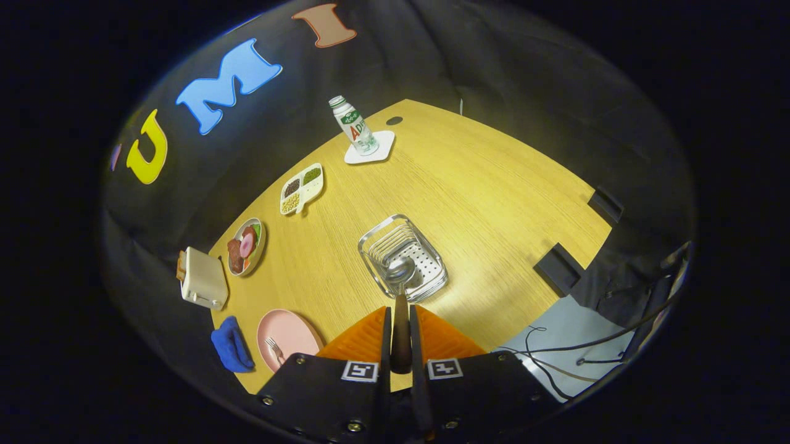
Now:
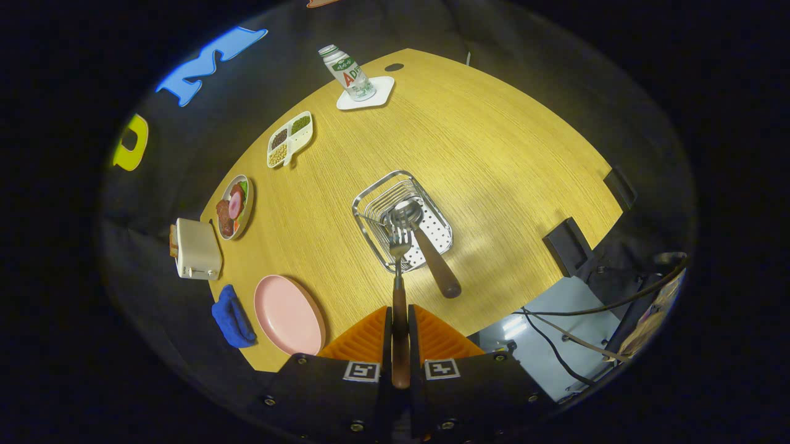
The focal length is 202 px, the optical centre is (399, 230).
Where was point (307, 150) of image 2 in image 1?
[317, 201]
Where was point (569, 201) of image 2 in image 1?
[555, 229]
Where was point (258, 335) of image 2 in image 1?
[257, 363]
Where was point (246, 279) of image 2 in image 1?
[251, 312]
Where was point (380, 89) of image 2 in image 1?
[382, 143]
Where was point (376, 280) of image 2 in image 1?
hidden
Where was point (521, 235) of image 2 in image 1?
[512, 266]
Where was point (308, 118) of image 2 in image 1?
[319, 170]
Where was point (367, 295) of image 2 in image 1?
hidden
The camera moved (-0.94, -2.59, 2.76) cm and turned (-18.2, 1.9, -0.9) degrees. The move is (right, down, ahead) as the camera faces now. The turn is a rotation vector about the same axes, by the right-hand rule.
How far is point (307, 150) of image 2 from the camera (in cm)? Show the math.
Same point in image 1: (317, 201)
Lens distortion: too large to triangulate
Depth: about 38.0 cm
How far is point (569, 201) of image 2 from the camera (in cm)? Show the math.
Same point in image 1: (555, 229)
Lens distortion: too large to triangulate
Depth: about 20.0 cm
